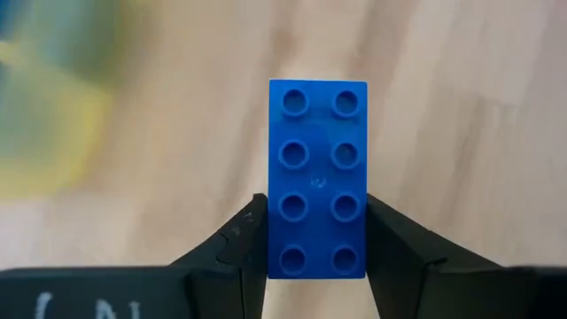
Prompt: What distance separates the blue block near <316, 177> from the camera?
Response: 9.4 centimeters

